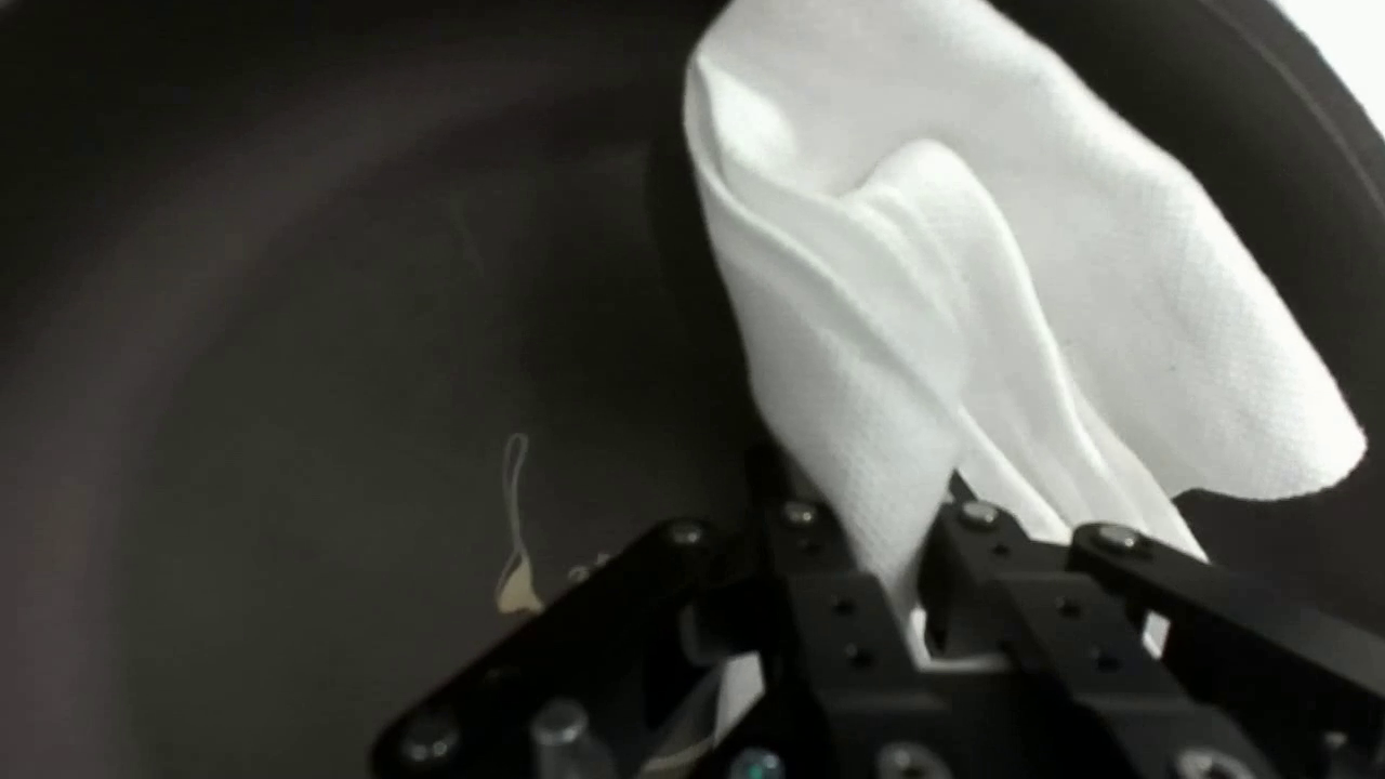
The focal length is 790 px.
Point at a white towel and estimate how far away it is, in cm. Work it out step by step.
Location: (1017, 322)
Edges: (767, 420), (1166, 154)
Size in pixels = √((1166 - 767)² + (420 - 154)²) = 480 px
Physical size ≈ 8.4 cm
Distance = focal length × physical size / size in pixels = 790 × 8.4 / 480 = 13.8 cm
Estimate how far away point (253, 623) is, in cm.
17.8
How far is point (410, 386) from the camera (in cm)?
17.2
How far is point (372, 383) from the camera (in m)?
0.170
